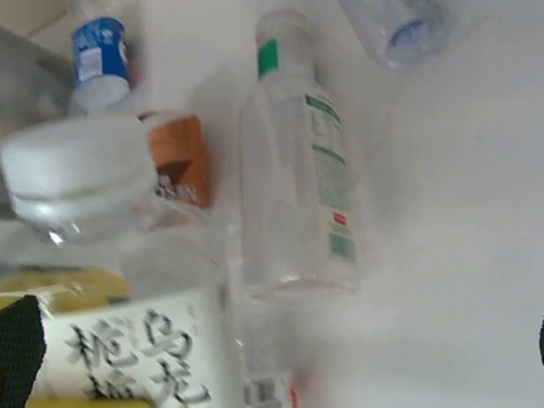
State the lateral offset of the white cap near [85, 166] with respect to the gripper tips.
5.5 centimeters left
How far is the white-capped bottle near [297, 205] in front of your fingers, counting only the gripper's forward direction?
approx. 17.8 centimeters
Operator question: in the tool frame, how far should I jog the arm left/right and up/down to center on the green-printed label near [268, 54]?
1.6 centimeters left, 3.7 centimeters down
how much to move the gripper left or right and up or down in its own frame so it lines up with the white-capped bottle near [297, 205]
0.4 centimeters right, 9.5 centimeters down
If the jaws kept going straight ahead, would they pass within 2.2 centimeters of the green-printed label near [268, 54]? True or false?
false
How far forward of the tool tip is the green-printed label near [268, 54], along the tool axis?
approx. 28.2 centimeters
